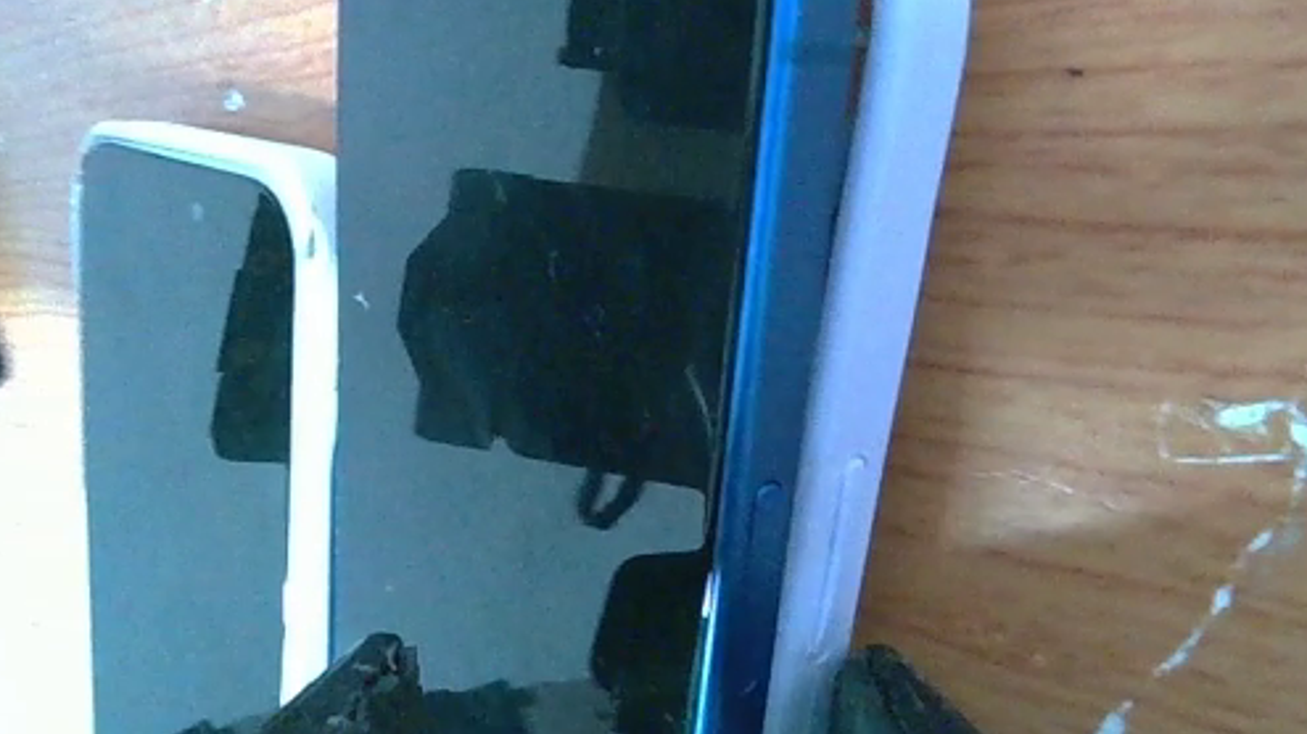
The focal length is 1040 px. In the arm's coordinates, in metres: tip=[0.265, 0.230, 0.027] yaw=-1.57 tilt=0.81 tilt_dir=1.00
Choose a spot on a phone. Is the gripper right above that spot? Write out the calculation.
Phone: pixel (603, 40)
Spot straight below the gripper: (632, 679)
Gap right in the picture ≈ 0.006 m, after correcting for the viewing angle (in raw pixels, the point is left of the landing spot)
Gap up in the picture ≈ 0.056 m
Picture right, in the arm's axes = (cos(yaw), sin(yaw)) = (cos(-1.57), sin(-1.57)) = (0.001, -1.000)
Picture up, in the arm's axes = (-sin(yaw), cos(yaw)) = (1.000, 0.001)
Move = gap right · picture right + gap up · picture up = 0.006 · (0.001, -1.000) + 0.056 · (1.000, 0.001) = (0.056, -0.006) m
Goal = tip + move = (0.265, 0.230) + (0.056, -0.006) = (0.321, 0.224) m
Length of the move = √(0.056² + (-0.006)²) = 0.056 m
Lined up (within 0.02 m)? 0.056 ≥ 0.02, so no
